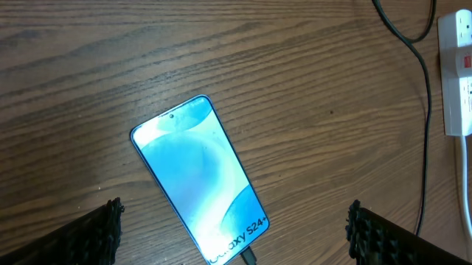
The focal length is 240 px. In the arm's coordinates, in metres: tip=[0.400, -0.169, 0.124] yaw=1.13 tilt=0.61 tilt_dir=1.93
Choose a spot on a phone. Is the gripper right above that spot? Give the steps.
Phone: pixel (181, 140)
Where the gripper would land: (171, 167)
Error right in the picture ≈ 0.008 m
Error up in the picture ≈ 0.024 m
Picture right, in the arm's axes = (cos(yaw), sin(yaw)) = (cos(1.13), sin(1.13)) = (0.427, 0.904)
Picture up, in the arm's axes = (-sin(yaw), cos(yaw)) = (-0.904, 0.427)
Move = error right × picture right + error up × picture up = 0.008 × (0.427, 0.904) + 0.024 × (-0.904, 0.427) = (-0.018, 0.017) m
Target = tip + move = (0.400, -0.169) + (-0.018, 0.017) = (0.382, -0.152) m
Distance to move = √((-0.018)² + 0.017²) = 0.025 m
Lined up (within 0.02 m)? 0.025 ≥ 0.02, so no
